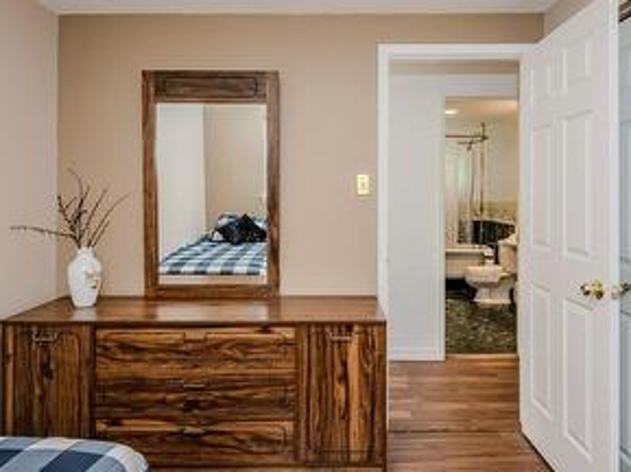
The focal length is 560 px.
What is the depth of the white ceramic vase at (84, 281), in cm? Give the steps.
Opposite edges: (84, 246), (84, 308)
Actual span ≈ 31.8 cm
Span in the image = 308 - 246 = 62 px
Distance from the camera = focal length · actual span / span in the image = 560 · 31.8 / 62 = 287.2 cm
